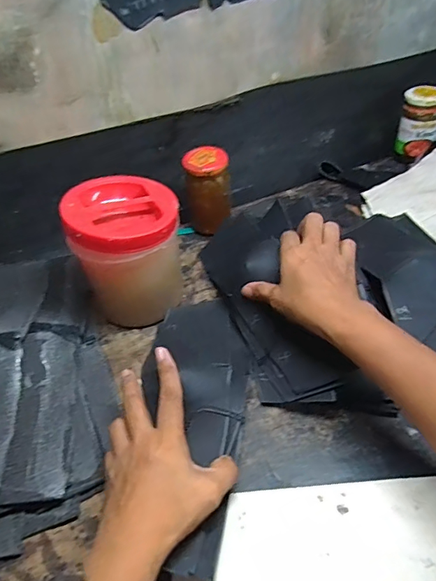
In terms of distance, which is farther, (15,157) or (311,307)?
(15,157)

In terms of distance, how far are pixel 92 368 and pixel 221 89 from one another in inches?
16.29

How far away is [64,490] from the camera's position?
1.279ft

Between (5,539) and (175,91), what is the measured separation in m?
0.539

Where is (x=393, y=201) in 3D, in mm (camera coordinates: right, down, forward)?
(246, -125, 636)

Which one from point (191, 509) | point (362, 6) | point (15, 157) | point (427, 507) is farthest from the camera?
point (362, 6)

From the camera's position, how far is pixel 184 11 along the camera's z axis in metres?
0.551

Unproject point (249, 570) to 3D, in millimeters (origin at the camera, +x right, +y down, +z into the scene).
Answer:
(23, 206, 332)

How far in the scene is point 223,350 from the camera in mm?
460

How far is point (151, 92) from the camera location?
0.595 m

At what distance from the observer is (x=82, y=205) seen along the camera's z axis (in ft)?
1.577

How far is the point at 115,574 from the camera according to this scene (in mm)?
273

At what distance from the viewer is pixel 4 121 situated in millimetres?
550

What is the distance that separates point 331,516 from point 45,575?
0.762 feet

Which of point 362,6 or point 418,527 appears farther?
point 362,6

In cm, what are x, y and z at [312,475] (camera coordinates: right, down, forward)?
(8.4, 16.4, 40.1)

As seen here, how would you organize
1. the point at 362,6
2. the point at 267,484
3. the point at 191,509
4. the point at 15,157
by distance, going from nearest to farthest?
the point at 191,509 → the point at 267,484 → the point at 15,157 → the point at 362,6

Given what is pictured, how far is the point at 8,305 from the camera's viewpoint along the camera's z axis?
53.2 centimetres

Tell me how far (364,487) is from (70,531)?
0.249m

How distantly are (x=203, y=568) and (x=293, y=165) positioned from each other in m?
0.596

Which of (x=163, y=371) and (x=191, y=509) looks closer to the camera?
(x=191, y=509)

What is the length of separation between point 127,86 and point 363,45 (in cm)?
36.9

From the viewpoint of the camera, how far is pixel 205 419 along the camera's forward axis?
39.1 centimetres
